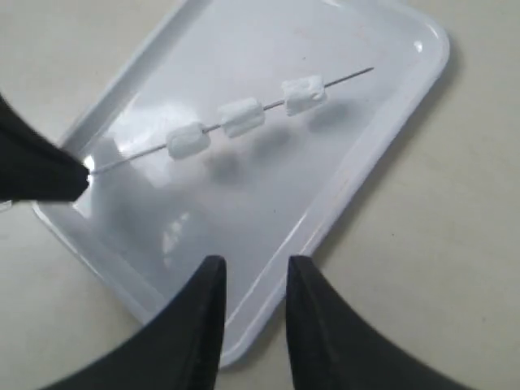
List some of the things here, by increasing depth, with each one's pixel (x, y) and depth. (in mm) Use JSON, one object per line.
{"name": "white tray", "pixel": [260, 198], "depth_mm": 255}
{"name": "white marshmallow", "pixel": [301, 95], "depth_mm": 260}
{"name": "white marshmallow", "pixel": [183, 142], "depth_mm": 264}
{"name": "white marshmallow", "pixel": [238, 118], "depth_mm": 264}

